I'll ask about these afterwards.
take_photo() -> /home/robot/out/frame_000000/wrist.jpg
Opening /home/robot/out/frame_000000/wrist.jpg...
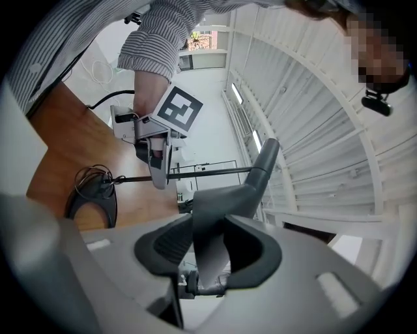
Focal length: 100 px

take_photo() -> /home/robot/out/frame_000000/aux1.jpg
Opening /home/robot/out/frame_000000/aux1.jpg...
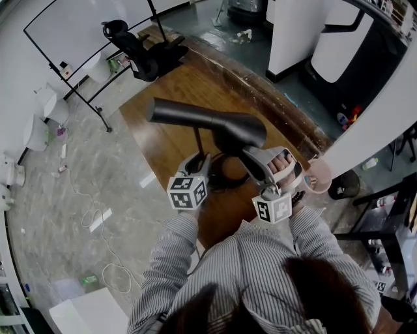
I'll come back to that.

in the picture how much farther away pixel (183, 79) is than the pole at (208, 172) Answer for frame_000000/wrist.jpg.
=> 330 centimeters
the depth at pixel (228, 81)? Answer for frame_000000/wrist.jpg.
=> 385 centimeters
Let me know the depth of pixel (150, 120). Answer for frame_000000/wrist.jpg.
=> 12 centimeters
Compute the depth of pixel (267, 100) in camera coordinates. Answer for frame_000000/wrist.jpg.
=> 212 centimeters
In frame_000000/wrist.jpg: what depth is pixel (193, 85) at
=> 388 centimeters
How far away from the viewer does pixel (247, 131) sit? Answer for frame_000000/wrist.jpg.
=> 321 centimeters
